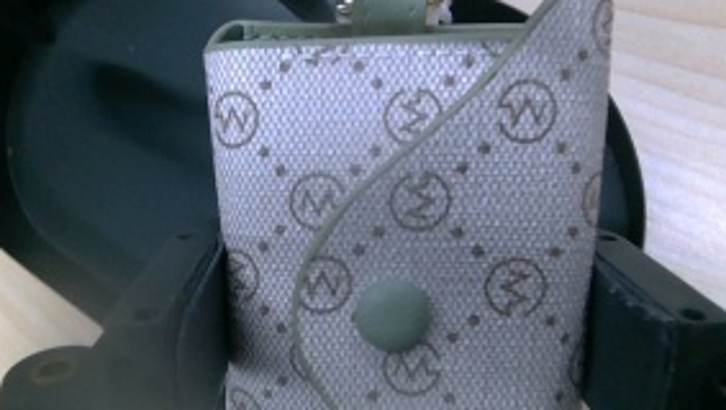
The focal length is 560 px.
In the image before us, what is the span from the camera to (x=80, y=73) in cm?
26.0

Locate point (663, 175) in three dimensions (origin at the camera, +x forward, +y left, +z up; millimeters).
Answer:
(167, -88, 9)

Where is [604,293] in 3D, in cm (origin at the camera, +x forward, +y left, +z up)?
(8.1, -3.4, -1.3)

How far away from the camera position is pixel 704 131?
165mm

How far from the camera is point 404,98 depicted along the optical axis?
0.07 metres

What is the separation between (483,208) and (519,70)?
18 mm

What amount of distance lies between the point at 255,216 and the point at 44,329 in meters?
0.22

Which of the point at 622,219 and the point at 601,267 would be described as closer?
the point at 601,267

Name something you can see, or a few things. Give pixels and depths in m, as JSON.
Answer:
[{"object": "grey key pouch", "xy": [414, 303], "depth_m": 0.077}]

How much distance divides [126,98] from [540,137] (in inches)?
8.62

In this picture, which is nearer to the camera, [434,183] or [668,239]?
[434,183]

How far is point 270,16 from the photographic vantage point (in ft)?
0.73

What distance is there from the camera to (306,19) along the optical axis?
8.51 inches

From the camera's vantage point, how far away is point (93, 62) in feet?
0.84

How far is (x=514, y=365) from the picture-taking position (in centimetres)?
7.9

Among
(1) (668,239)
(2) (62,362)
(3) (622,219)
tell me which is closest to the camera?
(2) (62,362)

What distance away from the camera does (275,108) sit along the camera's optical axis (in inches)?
3.02

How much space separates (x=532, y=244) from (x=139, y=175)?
0.662ft
